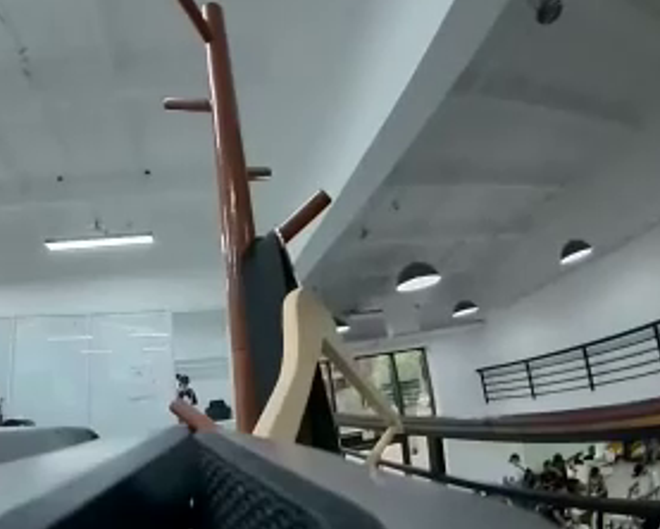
Report the depth value at the point at (156, 320). 4.22 meters.
How far into the scene is the point at (489, 260), counting from the camera? 6.33 meters.
So which is further, the point at (175, 198) or the point at (339, 499)? The point at (175, 198).
Give an estimate of the distance between the point at (108, 401) and the point at (489, 260). 6.18 meters.
Estimate depth: the point at (13, 91). 2.03 meters.
What distance separates the point at (44, 401) from the camera? 3.31 meters.
Judging from the image, how far is the point at (44, 401) from the point at (339, 499)? 4.98 meters.
Please tell me the depth of the point at (108, 401) as seen from the camera. 3.64 meters.
